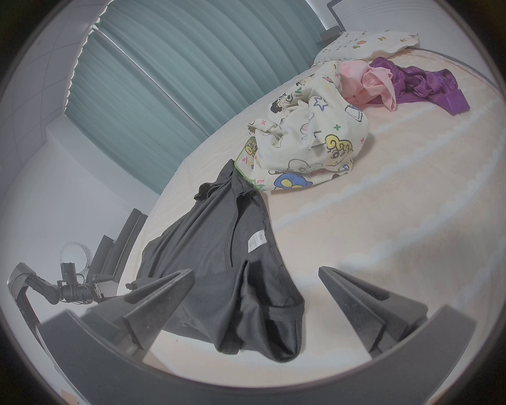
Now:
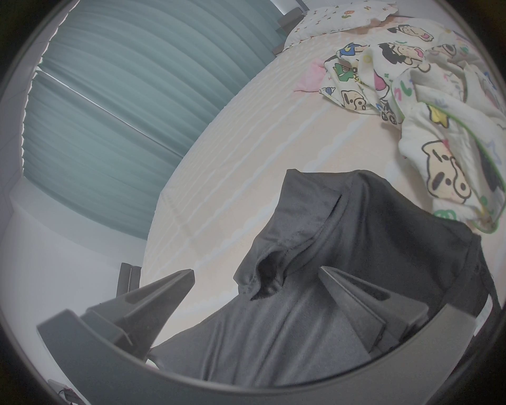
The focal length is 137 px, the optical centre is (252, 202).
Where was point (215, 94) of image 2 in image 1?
[248, 90]
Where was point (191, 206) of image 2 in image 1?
[198, 170]
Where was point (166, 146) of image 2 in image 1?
[198, 123]
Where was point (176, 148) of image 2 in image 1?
[206, 127]
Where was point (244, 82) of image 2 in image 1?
[275, 84]
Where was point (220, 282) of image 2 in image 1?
[192, 203]
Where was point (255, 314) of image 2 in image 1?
[195, 210]
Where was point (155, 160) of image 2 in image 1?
[186, 132]
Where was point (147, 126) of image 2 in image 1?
[186, 103]
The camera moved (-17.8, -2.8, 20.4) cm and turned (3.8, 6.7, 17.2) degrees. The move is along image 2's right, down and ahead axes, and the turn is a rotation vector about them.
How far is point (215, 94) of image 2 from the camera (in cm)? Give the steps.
Same point in image 1: (248, 90)
Lens distortion: too large to triangulate
Depth by eye ≈ 100.1 cm
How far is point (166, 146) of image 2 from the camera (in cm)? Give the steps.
Same point in image 1: (198, 123)
Lens distortion: too large to triangulate
Depth by eye ≈ 117.5 cm
